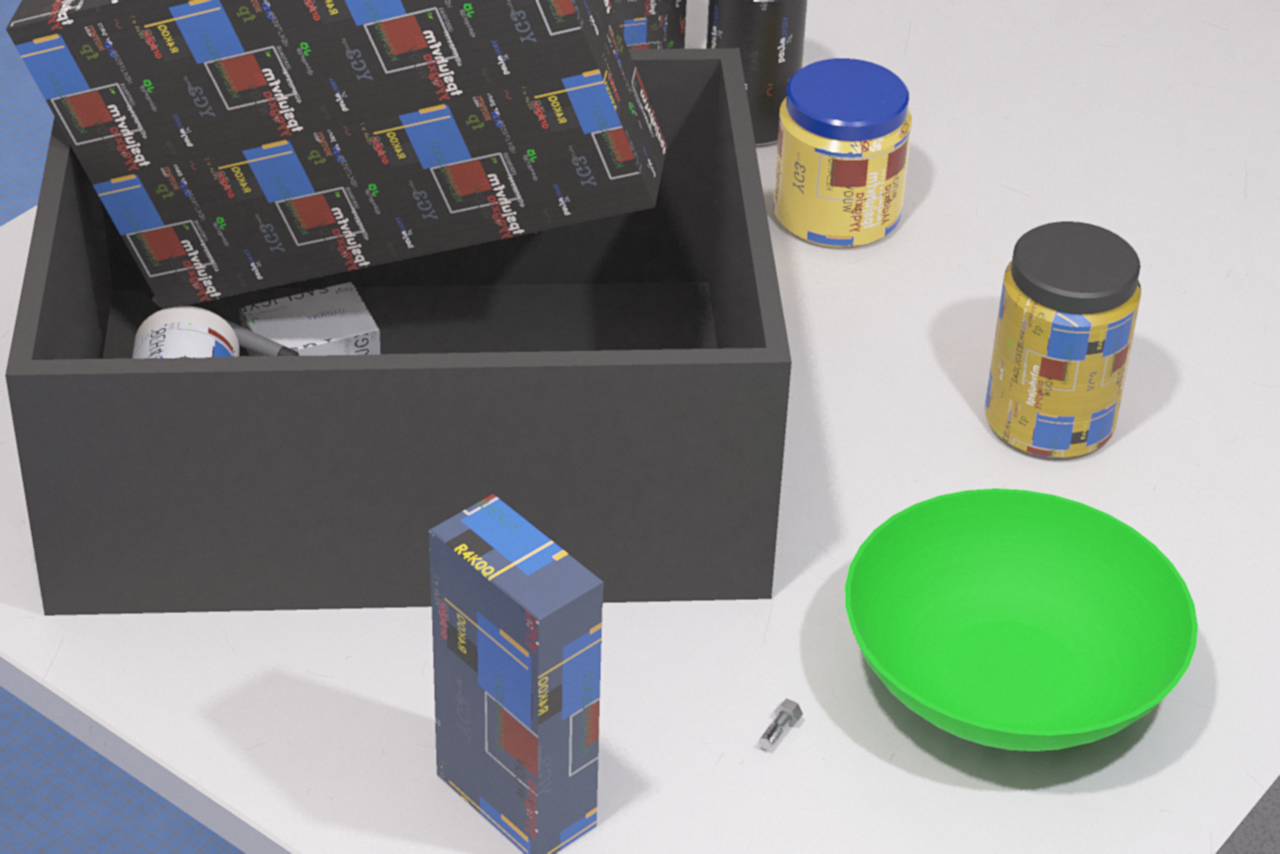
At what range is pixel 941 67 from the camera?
6.216 feet

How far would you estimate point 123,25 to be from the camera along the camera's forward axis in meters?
1.425

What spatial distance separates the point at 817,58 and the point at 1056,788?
701 millimetres

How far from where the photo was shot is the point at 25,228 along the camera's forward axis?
67.54 inches

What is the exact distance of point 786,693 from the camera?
141.7 cm

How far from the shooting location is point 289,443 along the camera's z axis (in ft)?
4.516

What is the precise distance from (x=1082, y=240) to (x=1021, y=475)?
143 millimetres

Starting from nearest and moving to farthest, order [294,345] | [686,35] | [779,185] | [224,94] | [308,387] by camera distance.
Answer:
1. [308,387]
2. [224,94]
3. [294,345]
4. [779,185]
5. [686,35]

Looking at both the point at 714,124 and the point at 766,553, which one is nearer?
the point at 766,553

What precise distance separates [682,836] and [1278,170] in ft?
2.408

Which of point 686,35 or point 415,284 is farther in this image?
point 686,35

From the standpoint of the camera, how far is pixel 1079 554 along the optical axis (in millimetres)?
1462

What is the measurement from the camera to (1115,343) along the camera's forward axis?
4.976 feet

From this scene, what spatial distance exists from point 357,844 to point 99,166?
1.390 feet

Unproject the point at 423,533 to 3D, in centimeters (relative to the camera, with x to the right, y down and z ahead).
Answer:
(-11.7, 5.7, 142.4)

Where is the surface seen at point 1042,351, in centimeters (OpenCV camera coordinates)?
(23.1, -4.3, 151.7)

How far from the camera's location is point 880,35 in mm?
1925
